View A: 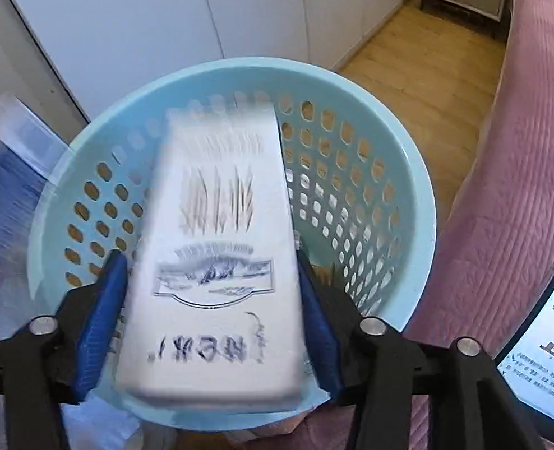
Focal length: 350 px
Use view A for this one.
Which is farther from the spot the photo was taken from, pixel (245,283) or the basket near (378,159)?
The basket near (378,159)
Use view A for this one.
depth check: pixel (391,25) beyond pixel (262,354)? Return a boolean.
True
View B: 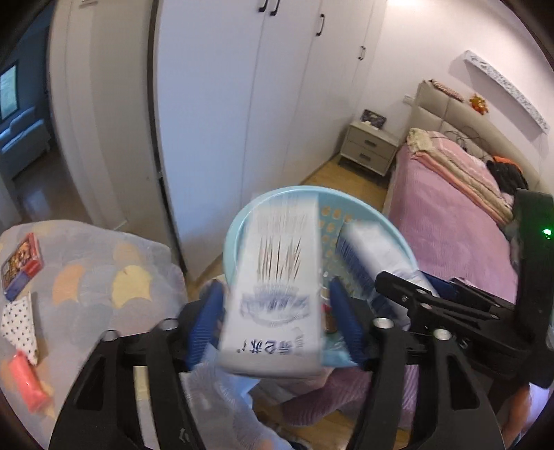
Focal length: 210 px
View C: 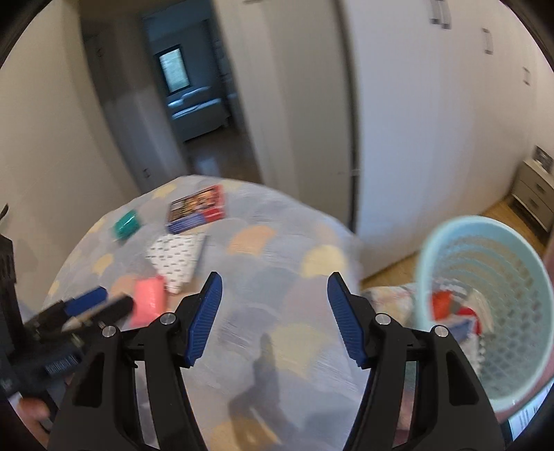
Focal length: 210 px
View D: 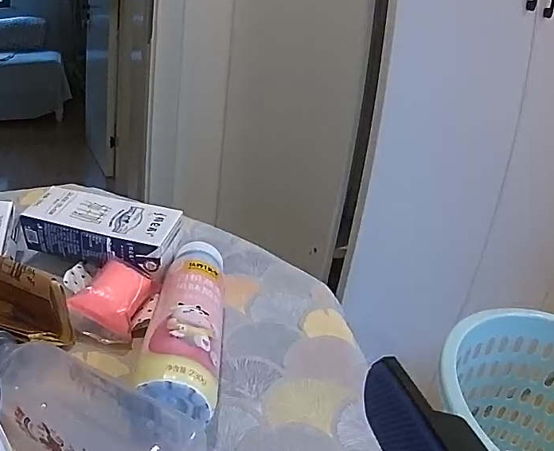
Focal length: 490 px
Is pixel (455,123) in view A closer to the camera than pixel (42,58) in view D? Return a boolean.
True
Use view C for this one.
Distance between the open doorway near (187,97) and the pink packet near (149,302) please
About 4.70 m
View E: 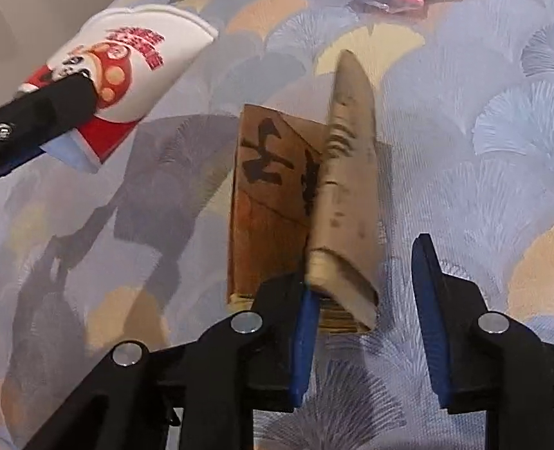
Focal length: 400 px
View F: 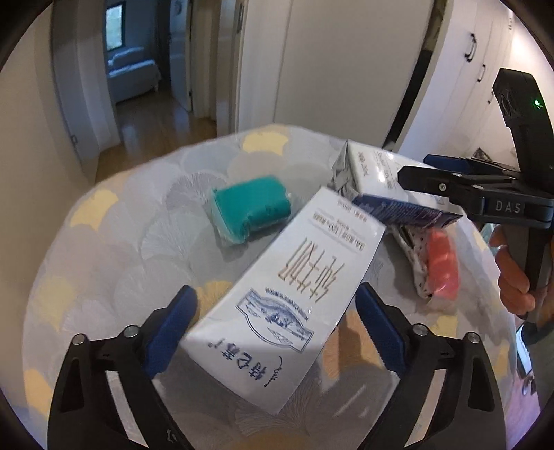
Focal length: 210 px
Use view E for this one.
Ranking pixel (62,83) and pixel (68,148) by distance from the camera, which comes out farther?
Pixel (68,148)
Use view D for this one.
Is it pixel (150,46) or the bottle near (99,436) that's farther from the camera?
Pixel (150,46)
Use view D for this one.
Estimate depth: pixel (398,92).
About 0.66 m
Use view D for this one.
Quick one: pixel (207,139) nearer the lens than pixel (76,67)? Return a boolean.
True
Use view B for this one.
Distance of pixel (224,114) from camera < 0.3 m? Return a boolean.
False
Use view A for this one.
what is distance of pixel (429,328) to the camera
About 0.34 m
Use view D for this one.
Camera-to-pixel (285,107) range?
About 0.91 m
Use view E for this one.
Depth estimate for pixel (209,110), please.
About 0.22 m
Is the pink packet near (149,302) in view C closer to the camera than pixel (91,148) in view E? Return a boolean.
False
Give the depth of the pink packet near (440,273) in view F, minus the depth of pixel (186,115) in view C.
-2.89 m
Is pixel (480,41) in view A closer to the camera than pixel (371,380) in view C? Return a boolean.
False
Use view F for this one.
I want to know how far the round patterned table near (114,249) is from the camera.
About 0.13 m
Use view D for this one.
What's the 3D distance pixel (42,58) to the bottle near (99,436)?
About 3.92 m
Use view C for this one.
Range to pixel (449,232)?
About 0.21 m
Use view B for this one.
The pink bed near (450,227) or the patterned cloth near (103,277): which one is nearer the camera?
The patterned cloth
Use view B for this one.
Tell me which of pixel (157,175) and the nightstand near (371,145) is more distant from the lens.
The nightstand near (371,145)
